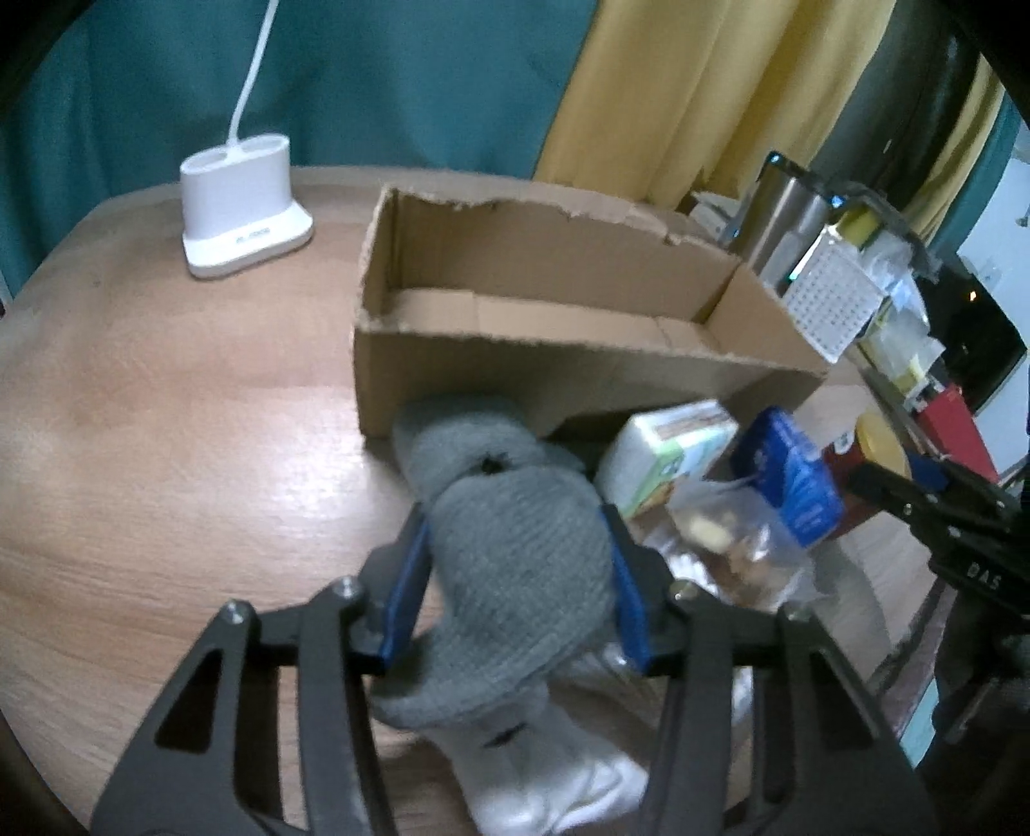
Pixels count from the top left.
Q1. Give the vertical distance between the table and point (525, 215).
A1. 6 cm.

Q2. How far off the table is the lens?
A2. 15 cm.

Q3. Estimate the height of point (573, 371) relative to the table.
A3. 5 cm.

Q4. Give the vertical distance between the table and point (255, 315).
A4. 0 cm.

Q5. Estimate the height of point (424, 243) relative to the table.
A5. 4 cm.

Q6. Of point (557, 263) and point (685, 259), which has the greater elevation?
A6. Point (685, 259).

